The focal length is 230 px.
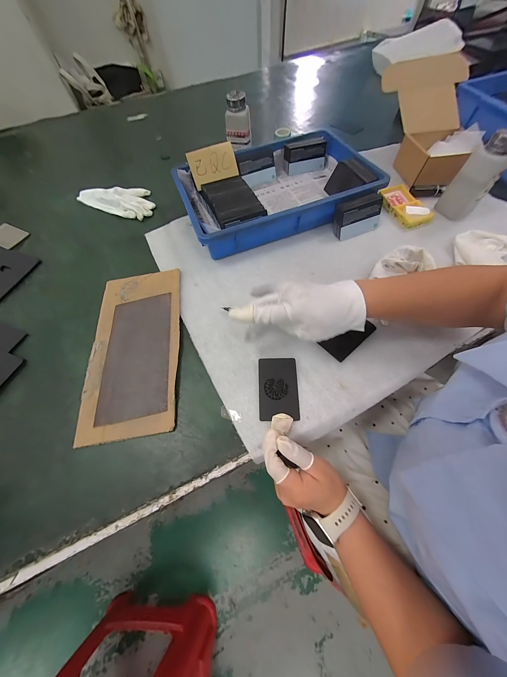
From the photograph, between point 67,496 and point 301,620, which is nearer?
point 67,496

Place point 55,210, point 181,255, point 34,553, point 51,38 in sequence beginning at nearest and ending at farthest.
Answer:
point 34,553 < point 181,255 < point 55,210 < point 51,38

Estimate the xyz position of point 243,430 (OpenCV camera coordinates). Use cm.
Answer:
(-1.3, 11.9, 29.3)

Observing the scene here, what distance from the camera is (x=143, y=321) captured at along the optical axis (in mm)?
365

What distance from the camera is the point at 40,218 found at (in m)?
0.500

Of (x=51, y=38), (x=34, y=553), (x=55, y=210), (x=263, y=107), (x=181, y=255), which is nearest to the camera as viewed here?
(x=34, y=553)

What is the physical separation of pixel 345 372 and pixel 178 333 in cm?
25.8

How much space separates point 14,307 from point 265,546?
102.6cm

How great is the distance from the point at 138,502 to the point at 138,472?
3.1 cm

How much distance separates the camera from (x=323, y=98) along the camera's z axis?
0.737 metres

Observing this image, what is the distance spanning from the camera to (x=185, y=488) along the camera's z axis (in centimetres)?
26.9

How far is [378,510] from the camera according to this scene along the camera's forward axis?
1.027 ft

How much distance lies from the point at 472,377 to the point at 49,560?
1.572 ft

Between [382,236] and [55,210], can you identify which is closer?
[382,236]

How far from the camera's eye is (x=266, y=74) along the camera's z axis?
0.843 m

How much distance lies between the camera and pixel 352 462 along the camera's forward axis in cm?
35.8

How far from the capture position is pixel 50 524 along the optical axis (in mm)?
255

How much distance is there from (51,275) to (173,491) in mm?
453

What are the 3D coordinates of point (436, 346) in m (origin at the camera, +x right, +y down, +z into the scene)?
(0.269, 0.011, 0.332)

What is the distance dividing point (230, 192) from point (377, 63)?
0.896m

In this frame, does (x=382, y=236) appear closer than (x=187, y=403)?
No

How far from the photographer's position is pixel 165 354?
0.339 metres

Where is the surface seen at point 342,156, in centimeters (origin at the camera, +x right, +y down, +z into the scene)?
(19.5, -39.6, 49.0)
